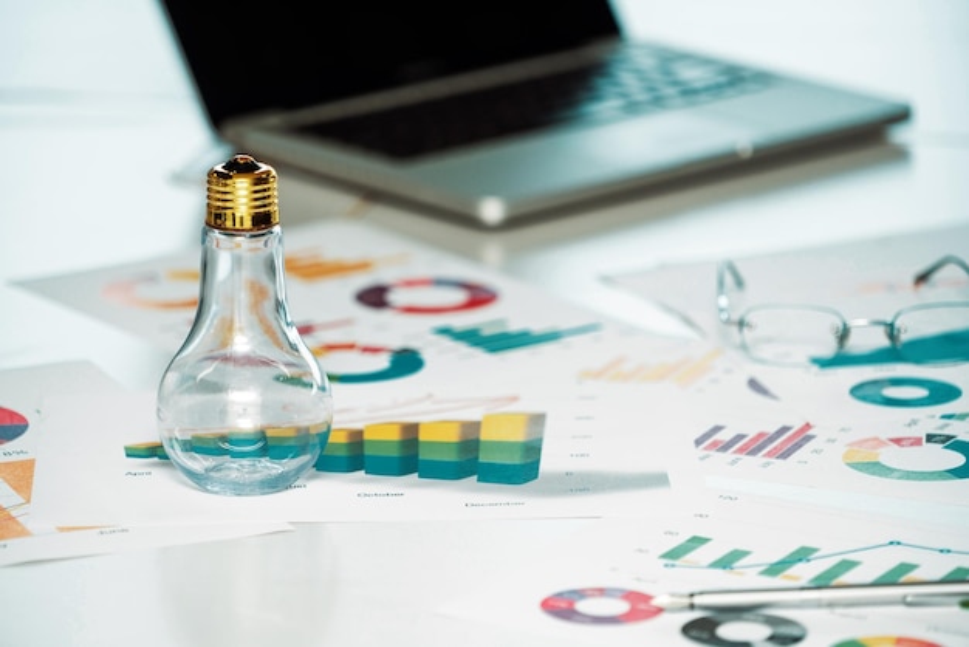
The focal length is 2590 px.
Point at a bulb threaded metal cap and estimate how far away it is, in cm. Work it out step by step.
Position in the image: (242, 195)
Opposite edges: (242, 155), (242, 231)
Size in the image = 231 - 155 = 76 px
True size: about 2.6 cm
Distance from the camera = focal length * true size / size in the image = 2590 * 2.6 / 76 = 88.6 cm
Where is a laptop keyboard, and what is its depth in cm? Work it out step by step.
Position in the image: (545, 101)
Opposite edges: (299, 129), (763, 73)
Size in the image = sqrt((763 - 299)^2 + (129 - 73)^2) = 467 px
True size: about 25.4 cm
Distance from the camera = focal length * true size / size in the image = 2590 * 25.4 / 467 = 140.9 cm
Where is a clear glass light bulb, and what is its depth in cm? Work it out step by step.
Position in the image: (242, 353)
Opposite edges: (242, 155), (245, 492)
Size in the image = sqrt((245 - 242)^2 + (492 - 155)^2) = 337 px
True size: about 11.8 cm
Distance from the camera = focal length * true size / size in the image = 2590 * 11.8 / 337 = 90.7 cm
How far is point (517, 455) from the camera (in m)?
0.941
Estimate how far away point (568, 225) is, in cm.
126.8
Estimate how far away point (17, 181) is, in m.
1.350
